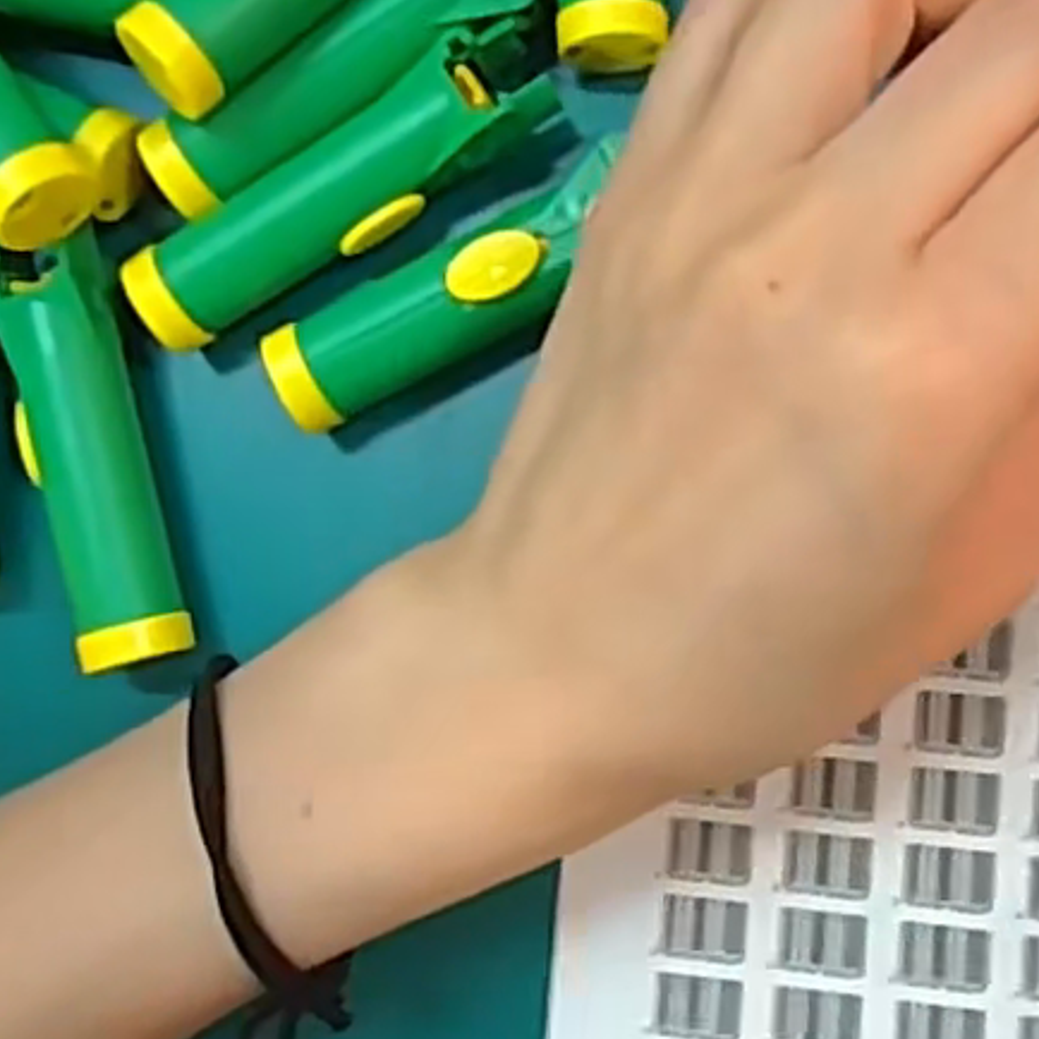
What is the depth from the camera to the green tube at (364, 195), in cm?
24.6
